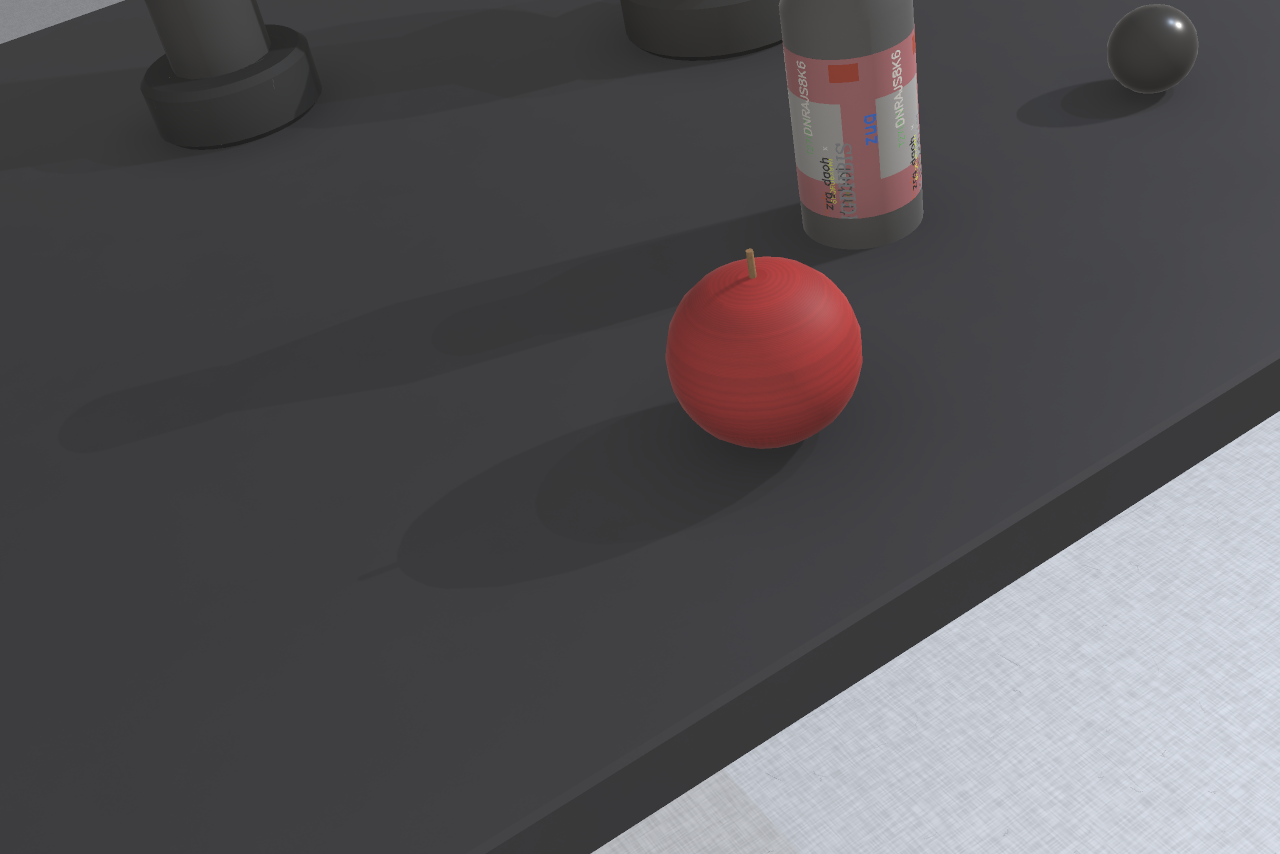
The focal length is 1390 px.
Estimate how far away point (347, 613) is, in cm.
46.4
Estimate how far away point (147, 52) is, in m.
0.927
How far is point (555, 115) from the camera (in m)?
0.742
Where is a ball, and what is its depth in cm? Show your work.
Location: (1152, 48)
Endpoints: (1122, 18), (1182, 78)
Size in the image = sqrt((1182 - 1122)^2 + (78 - 18)^2) = 85 px
True size ≈ 3.8 cm
Distance from the camera = focal length * true size / size in the image = 1390 * 3.8 / 85 = 62.1 cm
